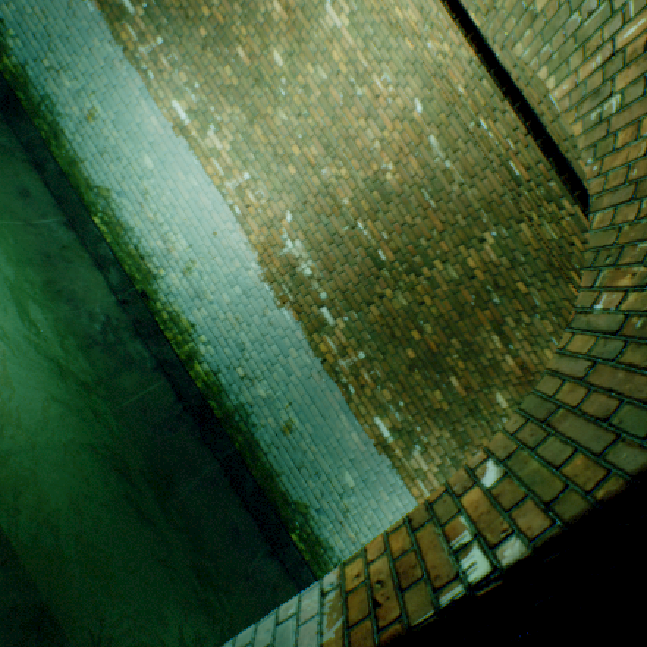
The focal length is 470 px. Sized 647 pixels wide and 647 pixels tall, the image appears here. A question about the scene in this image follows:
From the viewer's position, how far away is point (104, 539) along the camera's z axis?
14.0ft

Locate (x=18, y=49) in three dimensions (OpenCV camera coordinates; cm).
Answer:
(-423, -380, 600)

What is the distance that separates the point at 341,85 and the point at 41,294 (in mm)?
4173

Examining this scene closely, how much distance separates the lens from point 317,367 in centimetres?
627

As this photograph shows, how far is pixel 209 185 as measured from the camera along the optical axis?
6.10 m

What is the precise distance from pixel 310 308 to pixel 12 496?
3739mm

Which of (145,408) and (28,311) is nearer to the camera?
(28,311)

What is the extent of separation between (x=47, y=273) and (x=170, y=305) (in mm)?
1525

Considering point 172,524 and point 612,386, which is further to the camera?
point 172,524

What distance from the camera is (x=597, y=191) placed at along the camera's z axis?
213 cm

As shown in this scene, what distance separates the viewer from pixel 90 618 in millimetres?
3678

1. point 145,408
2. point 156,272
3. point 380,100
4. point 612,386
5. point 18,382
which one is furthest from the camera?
point 156,272

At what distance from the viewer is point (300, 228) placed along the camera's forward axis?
6.08 meters

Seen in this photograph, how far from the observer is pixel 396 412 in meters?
6.28

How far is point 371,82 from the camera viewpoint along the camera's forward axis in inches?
197

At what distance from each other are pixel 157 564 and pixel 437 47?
214 inches

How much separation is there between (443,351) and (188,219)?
374 cm

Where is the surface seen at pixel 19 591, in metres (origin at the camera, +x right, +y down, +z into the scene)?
(-1.97, 1.72, 3.09)

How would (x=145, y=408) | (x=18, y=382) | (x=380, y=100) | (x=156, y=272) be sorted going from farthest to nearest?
(x=156, y=272)
(x=145, y=408)
(x=380, y=100)
(x=18, y=382)

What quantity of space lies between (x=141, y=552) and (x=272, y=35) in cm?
592

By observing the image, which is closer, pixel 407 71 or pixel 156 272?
pixel 407 71

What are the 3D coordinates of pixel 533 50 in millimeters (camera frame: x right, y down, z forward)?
(1292, -1695, 2840)

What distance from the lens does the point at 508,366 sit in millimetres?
5643
